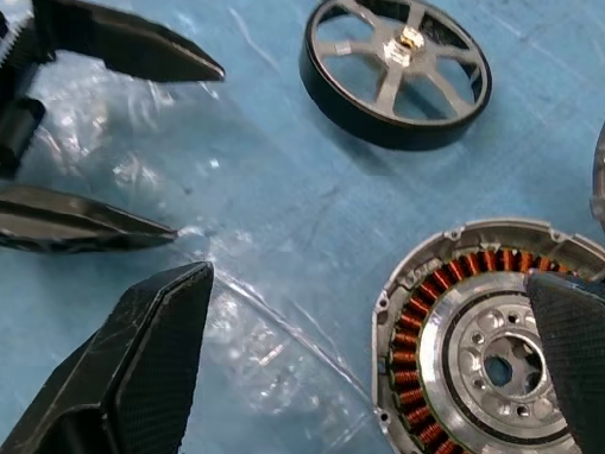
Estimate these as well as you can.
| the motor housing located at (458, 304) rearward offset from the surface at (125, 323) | 8 centimeters |
